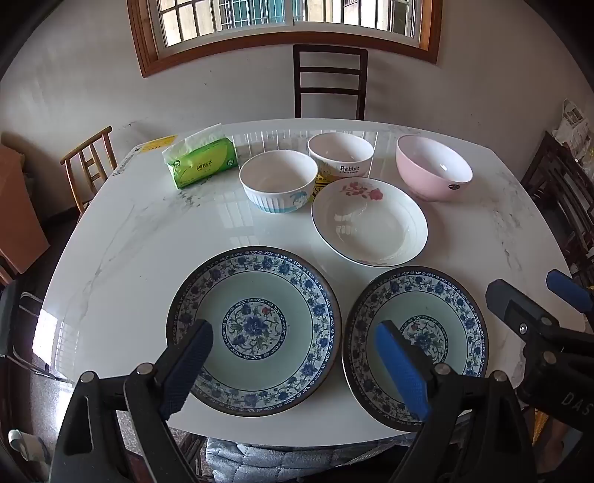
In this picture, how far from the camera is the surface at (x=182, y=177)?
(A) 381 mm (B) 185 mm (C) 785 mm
A
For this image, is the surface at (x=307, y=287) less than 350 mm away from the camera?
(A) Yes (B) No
A
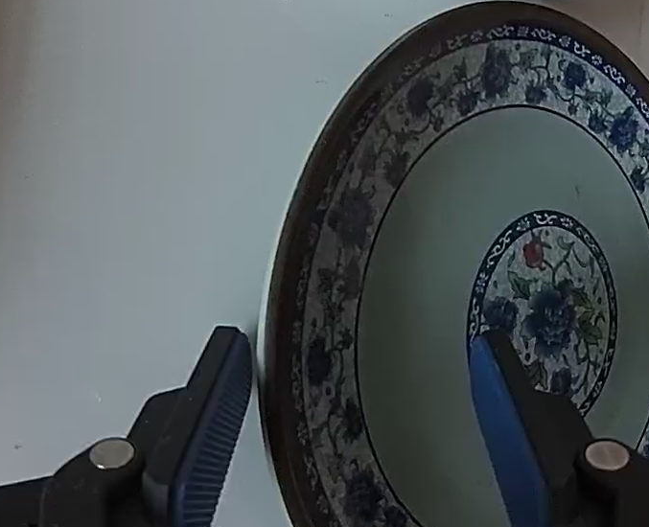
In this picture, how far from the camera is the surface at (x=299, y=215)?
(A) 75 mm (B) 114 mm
B
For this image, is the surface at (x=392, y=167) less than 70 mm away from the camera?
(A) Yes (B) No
B
